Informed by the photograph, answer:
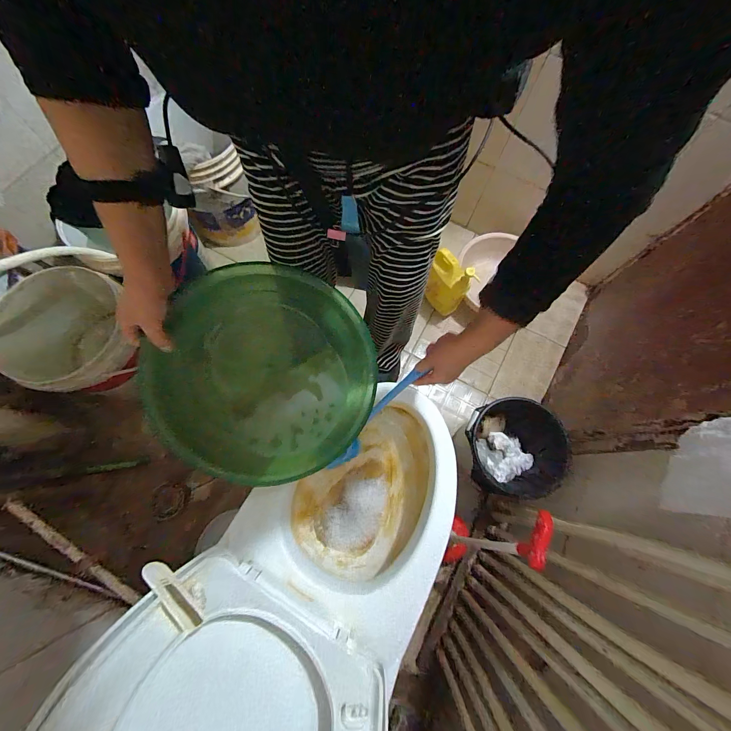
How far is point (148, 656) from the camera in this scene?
0.331 meters

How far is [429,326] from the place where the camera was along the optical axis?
1.169 metres

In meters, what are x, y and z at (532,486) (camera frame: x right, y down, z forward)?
(0.453, 0.329, 0.853)

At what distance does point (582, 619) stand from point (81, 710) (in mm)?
645

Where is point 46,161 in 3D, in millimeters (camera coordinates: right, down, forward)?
(-979, -628, 964)

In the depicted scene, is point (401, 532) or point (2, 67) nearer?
point (401, 532)

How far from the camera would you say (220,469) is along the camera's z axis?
1.842 feet

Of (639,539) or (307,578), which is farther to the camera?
(307,578)

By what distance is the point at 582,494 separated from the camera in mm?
736

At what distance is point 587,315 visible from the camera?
111.8cm

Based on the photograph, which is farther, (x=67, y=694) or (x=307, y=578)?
(x=307, y=578)

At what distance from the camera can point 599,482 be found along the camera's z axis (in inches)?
27.76

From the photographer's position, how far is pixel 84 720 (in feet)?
0.864

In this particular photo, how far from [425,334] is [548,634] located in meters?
0.858

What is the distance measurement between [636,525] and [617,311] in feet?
2.215

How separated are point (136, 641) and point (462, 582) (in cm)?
80.9

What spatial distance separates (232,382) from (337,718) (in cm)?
52.0

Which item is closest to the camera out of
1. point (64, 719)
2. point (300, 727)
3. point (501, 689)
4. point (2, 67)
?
point (64, 719)

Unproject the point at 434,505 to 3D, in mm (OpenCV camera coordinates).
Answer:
(136, 274, 617)

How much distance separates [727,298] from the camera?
1.974ft

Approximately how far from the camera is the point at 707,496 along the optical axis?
47.2cm

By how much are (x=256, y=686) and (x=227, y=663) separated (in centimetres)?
4.9

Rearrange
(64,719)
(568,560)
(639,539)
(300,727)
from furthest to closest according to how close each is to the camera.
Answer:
(568,560) > (639,539) > (300,727) > (64,719)
